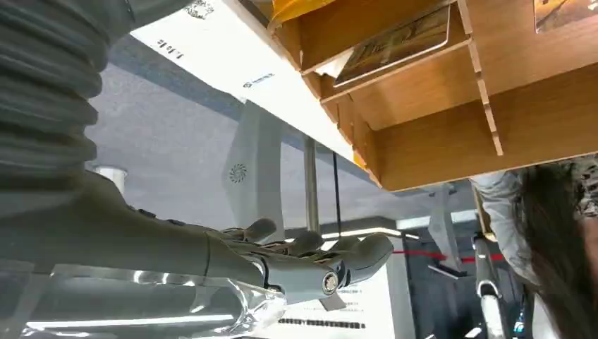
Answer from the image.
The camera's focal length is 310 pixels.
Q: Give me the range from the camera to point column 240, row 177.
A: 132 cm
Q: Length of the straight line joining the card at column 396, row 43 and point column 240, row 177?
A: 121 cm
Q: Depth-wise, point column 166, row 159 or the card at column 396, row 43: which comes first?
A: the card at column 396, row 43
